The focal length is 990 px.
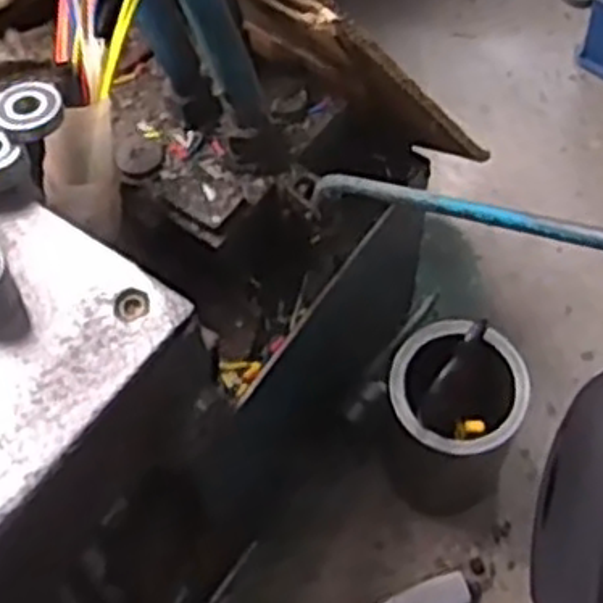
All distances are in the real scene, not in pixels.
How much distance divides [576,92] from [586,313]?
337mm

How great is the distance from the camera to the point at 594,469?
52.1cm

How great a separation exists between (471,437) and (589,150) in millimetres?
518

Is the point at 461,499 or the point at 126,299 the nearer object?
the point at 126,299

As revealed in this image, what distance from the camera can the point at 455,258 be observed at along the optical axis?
1.095 meters

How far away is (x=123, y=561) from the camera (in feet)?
3.009

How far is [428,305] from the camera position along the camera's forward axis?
1.072m

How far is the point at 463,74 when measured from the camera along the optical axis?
1.278 meters

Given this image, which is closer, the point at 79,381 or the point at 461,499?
the point at 79,381

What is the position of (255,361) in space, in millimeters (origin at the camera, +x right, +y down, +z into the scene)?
(-33, 44, 775)

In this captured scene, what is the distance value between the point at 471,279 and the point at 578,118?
0.291m

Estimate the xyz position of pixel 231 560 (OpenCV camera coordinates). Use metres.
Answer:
(-0.060, 0.231, 0.956)

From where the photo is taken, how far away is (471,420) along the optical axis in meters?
0.848

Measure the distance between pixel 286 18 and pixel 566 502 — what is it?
40.0cm

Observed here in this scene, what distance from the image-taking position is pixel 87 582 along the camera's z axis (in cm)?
89.9

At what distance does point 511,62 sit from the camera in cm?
128.2

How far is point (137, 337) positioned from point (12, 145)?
145 mm

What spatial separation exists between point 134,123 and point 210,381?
216 millimetres

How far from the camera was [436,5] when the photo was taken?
1348 mm

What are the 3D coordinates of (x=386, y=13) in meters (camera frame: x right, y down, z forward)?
(0.116, -0.400, 1.347)
